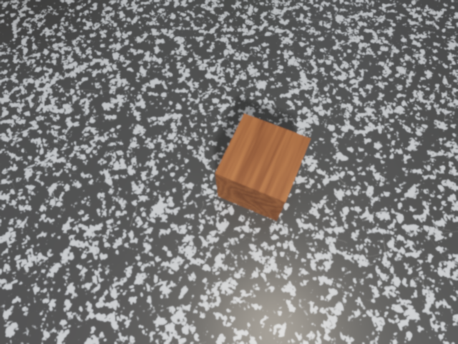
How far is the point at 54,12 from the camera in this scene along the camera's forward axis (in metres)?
0.330

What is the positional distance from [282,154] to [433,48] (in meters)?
0.190

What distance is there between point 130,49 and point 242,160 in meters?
0.162

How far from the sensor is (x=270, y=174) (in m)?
0.221

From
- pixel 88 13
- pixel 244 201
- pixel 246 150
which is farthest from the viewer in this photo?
pixel 88 13

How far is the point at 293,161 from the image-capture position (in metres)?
0.224

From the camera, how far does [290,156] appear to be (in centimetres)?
22.5

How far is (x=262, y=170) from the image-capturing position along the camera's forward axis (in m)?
0.222

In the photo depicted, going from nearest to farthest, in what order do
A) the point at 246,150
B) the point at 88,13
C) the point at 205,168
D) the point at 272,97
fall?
the point at 246,150, the point at 205,168, the point at 272,97, the point at 88,13

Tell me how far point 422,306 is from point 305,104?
0.540 ft

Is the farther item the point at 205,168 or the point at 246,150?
the point at 205,168

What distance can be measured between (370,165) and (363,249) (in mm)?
64

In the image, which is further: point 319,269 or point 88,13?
point 88,13

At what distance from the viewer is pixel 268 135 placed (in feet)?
0.758

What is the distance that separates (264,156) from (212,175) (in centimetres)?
5.7

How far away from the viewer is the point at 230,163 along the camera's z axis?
0.224 m

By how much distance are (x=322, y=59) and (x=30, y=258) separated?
0.271 meters

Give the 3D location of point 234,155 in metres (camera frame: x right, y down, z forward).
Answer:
(0.003, -0.010, 0.226)

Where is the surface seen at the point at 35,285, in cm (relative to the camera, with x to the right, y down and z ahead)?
(-12.9, 7.5, 24.3)

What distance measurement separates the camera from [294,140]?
0.753 ft

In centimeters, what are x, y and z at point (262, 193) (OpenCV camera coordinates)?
(2.0, 1.3, 21.7)

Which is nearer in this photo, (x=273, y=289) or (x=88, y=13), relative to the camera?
(x=273, y=289)

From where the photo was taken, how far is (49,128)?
286 millimetres
